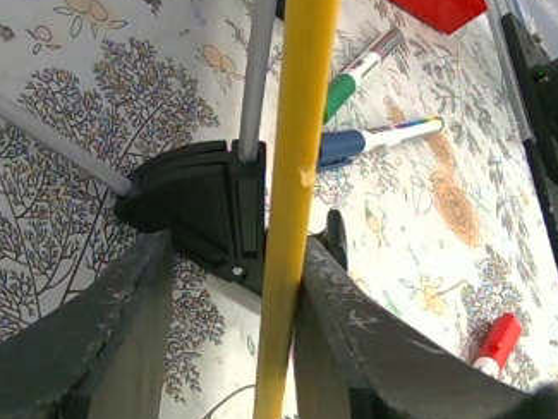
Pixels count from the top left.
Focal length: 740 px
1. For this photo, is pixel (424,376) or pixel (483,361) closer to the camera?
Pixel (424,376).
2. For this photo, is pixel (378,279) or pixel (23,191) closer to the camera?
Pixel (23,191).
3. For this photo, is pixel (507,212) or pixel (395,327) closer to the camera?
Pixel (395,327).
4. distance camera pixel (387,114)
Around 0.368 metres.
